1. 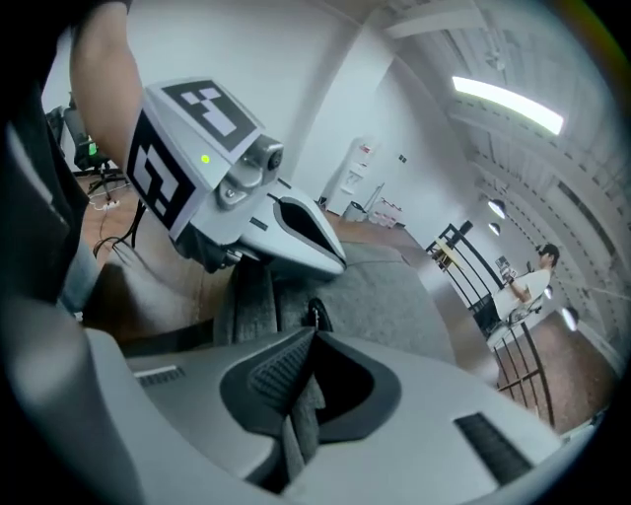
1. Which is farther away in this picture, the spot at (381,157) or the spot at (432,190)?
The spot at (432,190) is the more distant one.
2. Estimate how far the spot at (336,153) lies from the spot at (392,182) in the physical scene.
That's roughly 151 cm.
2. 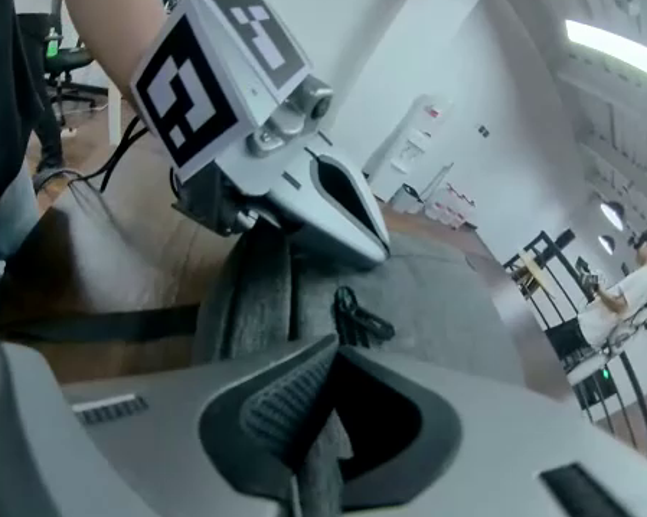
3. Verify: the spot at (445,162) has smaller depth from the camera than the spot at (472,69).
No.
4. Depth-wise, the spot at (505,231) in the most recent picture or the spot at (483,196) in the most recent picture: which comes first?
The spot at (483,196) in the most recent picture is closer.
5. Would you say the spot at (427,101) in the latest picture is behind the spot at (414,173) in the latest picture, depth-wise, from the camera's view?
No.
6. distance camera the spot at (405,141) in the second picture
I'd say 195 cm.
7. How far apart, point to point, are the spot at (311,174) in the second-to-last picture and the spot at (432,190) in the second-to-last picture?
They're about 324 cm apart.
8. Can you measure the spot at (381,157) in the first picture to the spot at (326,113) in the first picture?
Straight line: 133 cm.
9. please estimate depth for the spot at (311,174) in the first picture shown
206 cm, roughly.
